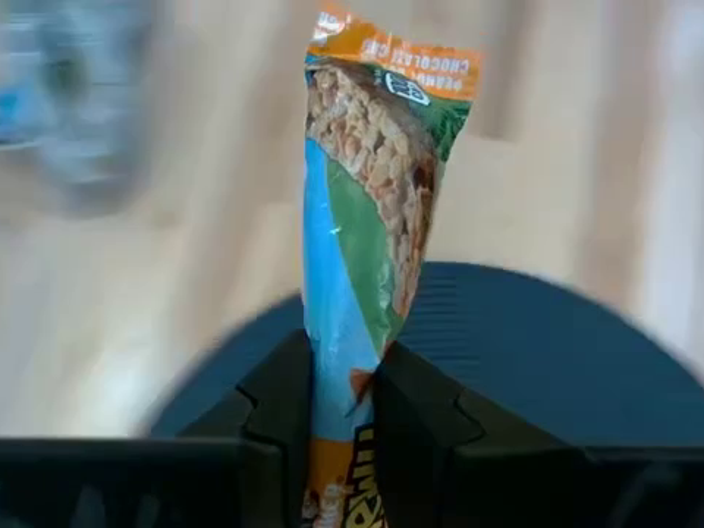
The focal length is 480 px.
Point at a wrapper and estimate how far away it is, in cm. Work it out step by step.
Pixel: (390, 85)
Edge pixels: (309, 463), (398, 38)
Span in pixels = √((398 − 309)² + (463 − 38)²) = 434 px
True span ≈ 8.3 cm
Distance from the camera = focal length × true span ÷ span in pixels = 480 × 8.3 ÷ 434 = 9.2 cm
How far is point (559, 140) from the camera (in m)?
0.30
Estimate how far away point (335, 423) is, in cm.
8.1
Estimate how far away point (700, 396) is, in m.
0.26
